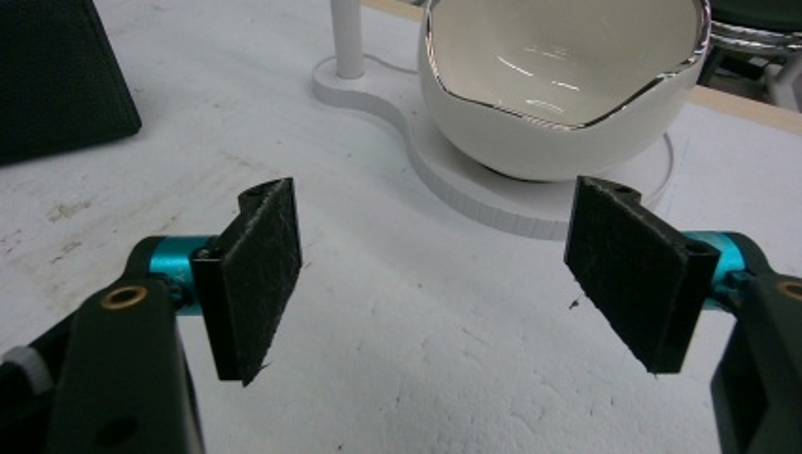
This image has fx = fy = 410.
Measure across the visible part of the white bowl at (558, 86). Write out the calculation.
Real span ~ 11.6 cm
Edge pixels: (422, 90), (685, 90)
Span in pixels = 685 - 422 = 263 px
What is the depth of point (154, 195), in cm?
24.1
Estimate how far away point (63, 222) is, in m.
0.227
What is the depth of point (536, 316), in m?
0.191
